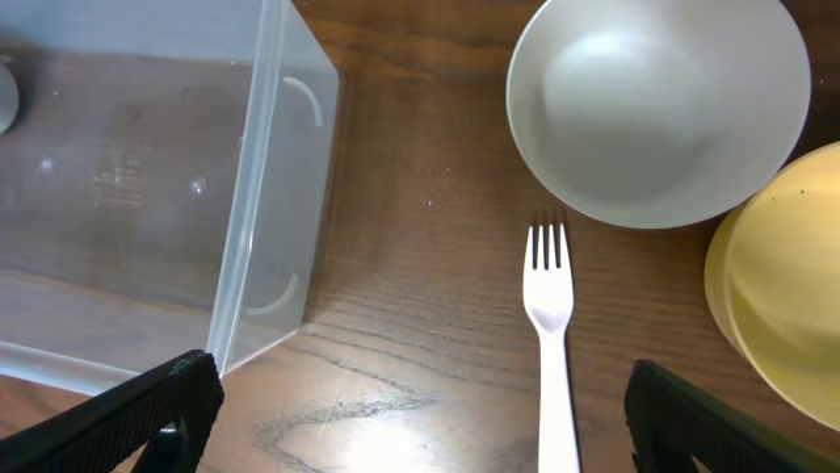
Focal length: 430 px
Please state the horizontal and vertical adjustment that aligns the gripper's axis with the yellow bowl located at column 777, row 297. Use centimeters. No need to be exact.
In the gripper's own frame, pointing the fingers straight at the yellow bowl located at column 777, row 297 calls for a shift of 18 centimeters to the right and 4 centimeters down.

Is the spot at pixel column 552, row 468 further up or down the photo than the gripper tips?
In the photo, the spot at pixel column 552, row 468 appears further down.

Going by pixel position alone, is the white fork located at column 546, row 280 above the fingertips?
Yes.

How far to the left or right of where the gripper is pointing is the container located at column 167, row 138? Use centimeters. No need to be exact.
Relative to the jaws, the side-to-side position of the container located at column 167, row 138 is 16 centimeters to the left.

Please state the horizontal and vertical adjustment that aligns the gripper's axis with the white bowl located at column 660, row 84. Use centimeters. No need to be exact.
The alignment correction needed for the white bowl located at column 660, row 84 in the gripper's own frame is 13 centimeters to the right and 5 centimeters up.

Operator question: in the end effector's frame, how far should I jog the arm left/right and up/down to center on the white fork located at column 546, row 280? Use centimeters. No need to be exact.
To center the white fork located at column 546, row 280 on the tool axis, the gripper moves 7 centimeters to the right and 5 centimeters down.

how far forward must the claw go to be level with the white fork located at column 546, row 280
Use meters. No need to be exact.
The forward offset of the white fork located at column 546, row 280 from the gripper's fingertips along the tool axis is 0.12 meters.

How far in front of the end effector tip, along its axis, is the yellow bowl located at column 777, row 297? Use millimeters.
For the fingertips to be even with the yellow bowl located at column 777, row 297, the arm must advance 106 millimeters.

